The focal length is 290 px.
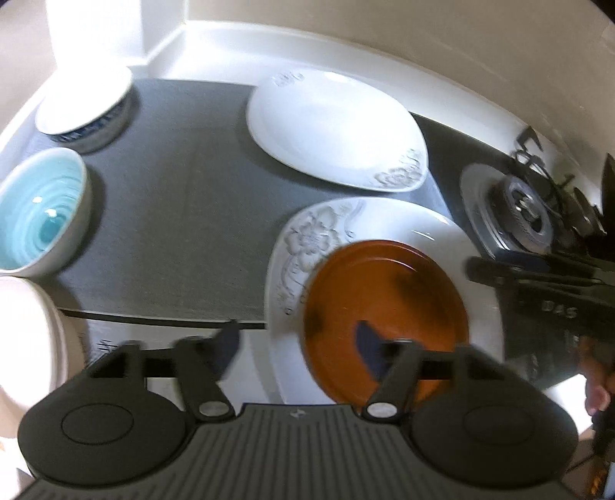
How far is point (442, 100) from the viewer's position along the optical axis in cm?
42.6

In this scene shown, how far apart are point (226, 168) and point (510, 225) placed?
342 millimetres

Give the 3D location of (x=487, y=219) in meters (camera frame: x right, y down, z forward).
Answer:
(0.232, -0.040, 0.302)

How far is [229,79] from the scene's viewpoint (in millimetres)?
329

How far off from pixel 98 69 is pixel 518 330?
22.17 inches

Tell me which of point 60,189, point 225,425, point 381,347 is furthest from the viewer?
point 60,189

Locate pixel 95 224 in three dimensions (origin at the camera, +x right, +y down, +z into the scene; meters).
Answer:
(-0.186, -0.025, 0.208)

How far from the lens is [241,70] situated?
1.135 feet

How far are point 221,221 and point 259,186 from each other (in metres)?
0.05

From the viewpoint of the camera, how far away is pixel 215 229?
0.755 feet

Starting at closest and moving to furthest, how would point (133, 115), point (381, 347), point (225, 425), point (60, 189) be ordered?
point (225, 425), point (381, 347), point (60, 189), point (133, 115)

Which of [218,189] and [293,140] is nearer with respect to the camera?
[218,189]

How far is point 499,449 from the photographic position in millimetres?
37

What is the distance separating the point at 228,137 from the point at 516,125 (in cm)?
60.2

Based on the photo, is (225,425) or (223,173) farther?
(223,173)

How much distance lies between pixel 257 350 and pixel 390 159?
24.8 cm

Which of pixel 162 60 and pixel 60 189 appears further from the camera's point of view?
pixel 162 60

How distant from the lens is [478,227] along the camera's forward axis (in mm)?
294

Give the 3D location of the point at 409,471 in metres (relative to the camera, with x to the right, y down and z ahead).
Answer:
(0.020, 0.040, 0.038)

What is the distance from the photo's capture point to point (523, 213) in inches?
11.50

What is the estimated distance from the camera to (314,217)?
0.711 feet

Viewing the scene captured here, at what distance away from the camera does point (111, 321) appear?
7.03 inches

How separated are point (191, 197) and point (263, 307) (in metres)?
0.12
